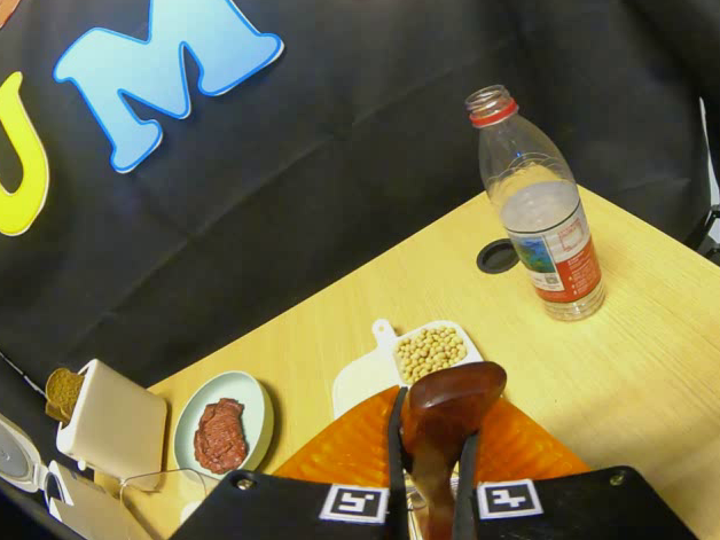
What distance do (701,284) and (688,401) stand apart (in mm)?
109

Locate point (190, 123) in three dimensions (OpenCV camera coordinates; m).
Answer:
(-0.274, -0.243, 0.491)

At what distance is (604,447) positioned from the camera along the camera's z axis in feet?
0.58

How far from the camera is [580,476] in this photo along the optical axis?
6.5 cm

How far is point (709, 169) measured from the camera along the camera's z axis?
41.0 centimetres

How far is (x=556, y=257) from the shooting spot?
0.22 metres

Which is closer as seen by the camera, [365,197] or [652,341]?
[652,341]

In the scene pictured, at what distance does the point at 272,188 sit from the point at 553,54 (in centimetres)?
50.9

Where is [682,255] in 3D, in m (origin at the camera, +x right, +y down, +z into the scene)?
(0.264, -0.005, 0.220)

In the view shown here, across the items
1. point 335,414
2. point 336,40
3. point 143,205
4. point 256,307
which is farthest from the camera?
point 256,307

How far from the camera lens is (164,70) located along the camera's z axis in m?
0.44

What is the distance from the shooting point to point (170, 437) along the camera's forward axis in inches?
19.15

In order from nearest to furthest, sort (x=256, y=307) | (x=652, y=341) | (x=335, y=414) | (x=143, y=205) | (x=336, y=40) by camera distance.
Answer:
(x=652, y=341), (x=335, y=414), (x=336, y=40), (x=143, y=205), (x=256, y=307)

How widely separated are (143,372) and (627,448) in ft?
3.02

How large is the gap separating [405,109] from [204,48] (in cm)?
34.0

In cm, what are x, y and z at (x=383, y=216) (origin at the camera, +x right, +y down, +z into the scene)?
(3.7, -9.8, 59.1)

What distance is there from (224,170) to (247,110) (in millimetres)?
110

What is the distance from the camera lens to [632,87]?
0.39 m

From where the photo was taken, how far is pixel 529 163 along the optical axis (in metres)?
0.19

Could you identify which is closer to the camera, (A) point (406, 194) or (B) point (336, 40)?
(B) point (336, 40)

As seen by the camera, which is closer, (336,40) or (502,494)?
(502,494)

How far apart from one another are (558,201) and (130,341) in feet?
2.76

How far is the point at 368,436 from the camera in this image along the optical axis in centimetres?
10.7
